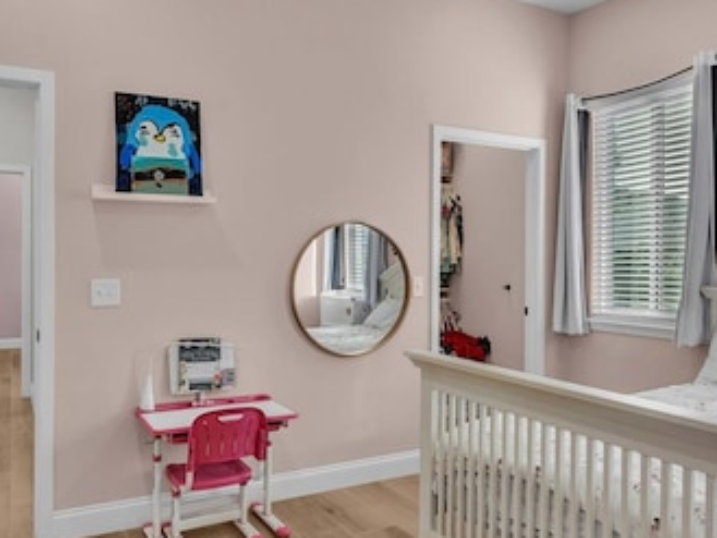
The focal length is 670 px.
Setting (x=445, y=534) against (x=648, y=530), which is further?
(x=445, y=534)

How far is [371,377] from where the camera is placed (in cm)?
384

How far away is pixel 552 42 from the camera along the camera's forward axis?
4484 millimetres

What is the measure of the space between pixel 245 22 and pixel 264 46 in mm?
146

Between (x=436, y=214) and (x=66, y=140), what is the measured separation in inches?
80.7

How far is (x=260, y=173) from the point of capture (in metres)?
3.46

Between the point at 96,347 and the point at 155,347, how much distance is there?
26 centimetres

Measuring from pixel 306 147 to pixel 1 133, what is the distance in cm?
348

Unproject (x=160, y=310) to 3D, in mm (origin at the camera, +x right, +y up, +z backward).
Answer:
(-937, -197, -3227)

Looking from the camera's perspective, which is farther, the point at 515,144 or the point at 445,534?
the point at 515,144

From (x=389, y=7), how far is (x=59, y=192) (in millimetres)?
2046

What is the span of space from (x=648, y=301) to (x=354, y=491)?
82.8 inches

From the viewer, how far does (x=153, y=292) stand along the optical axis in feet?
10.5

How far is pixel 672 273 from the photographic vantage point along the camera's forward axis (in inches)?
155

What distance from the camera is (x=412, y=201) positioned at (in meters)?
3.96

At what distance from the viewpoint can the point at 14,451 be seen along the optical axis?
431 cm

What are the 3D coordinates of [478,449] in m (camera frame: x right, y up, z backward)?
(0.42, -0.63, -2.32)

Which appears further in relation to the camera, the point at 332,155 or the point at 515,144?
the point at 515,144

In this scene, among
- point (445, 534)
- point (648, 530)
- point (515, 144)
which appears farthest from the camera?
point (515, 144)

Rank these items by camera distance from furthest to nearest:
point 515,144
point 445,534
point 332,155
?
point 515,144 → point 332,155 → point 445,534

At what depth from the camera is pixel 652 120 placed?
4036mm

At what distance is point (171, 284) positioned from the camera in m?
3.25

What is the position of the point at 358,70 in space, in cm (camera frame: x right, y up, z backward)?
(0, 110, -374)
